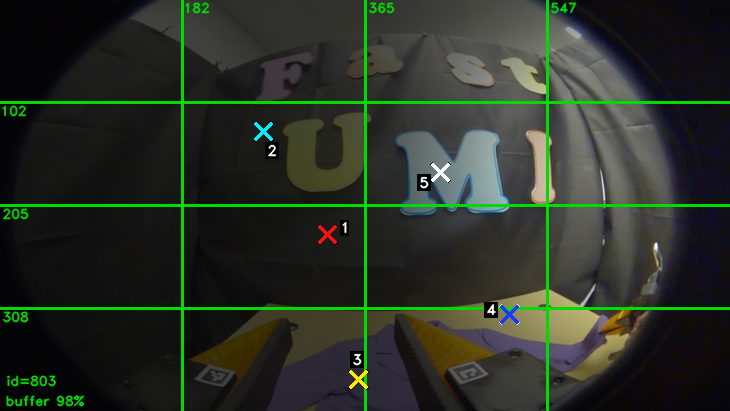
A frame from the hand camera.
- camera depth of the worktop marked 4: 23.5 inches
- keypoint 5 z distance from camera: 29.8 inches
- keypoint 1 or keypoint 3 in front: keypoint 3
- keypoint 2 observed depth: 36.3 inches
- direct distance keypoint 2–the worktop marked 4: 53.6 inches
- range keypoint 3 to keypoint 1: 23.0 inches
